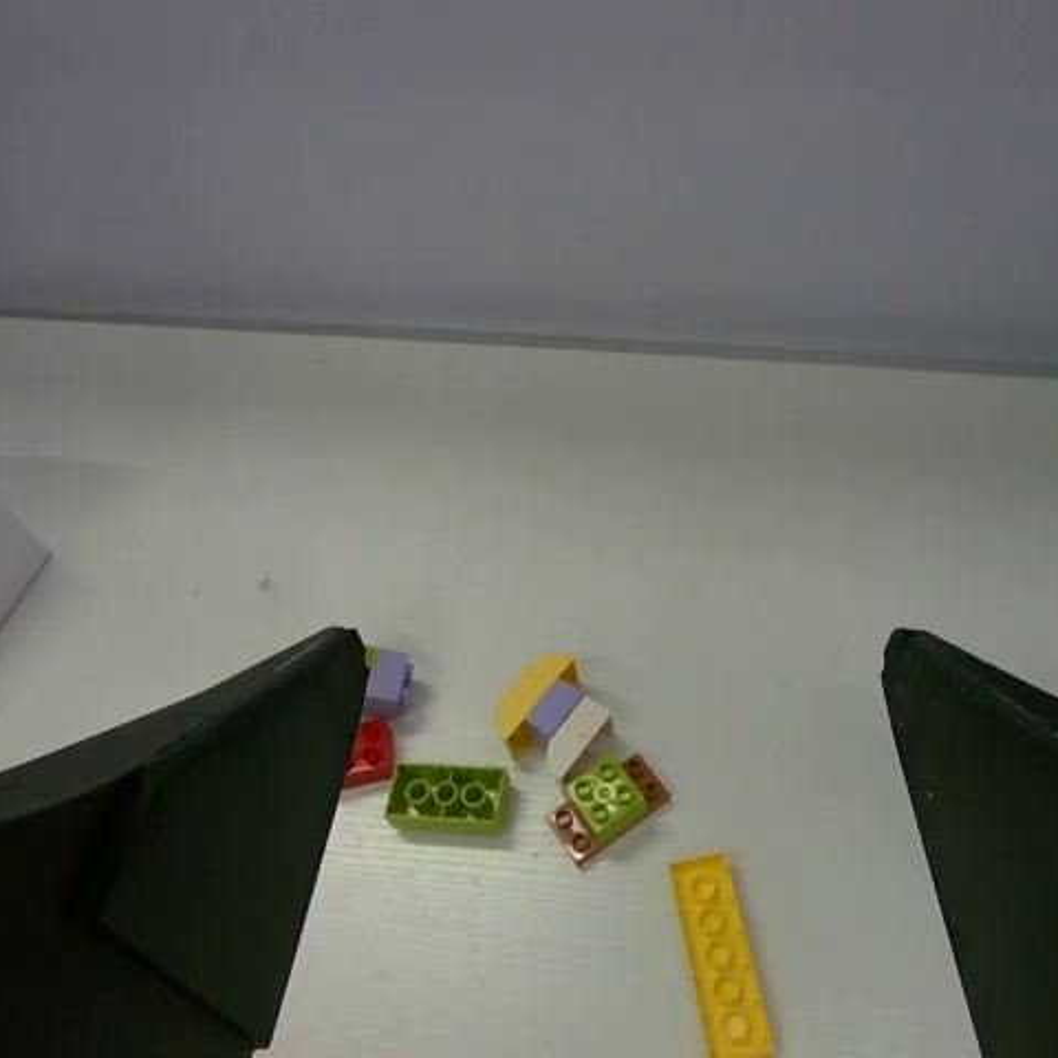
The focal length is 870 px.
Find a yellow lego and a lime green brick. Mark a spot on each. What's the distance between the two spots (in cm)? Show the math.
Yellow lego: pixel (717, 942), depth ≈ 42.9 cm
Lime green brick: pixel (605, 792), depth ≈ 46.1 cm
Offset across the image ≈ 8.6 cm
Depth offset = 46.1 − 42.9 = 3.2 cm
Total distance = √(offset across the image² + depth offset²) = √(8.6² + 3.2²) = 9.2 cm
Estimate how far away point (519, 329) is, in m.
0.77
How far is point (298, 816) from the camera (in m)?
0.12
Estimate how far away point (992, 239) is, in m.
0.62
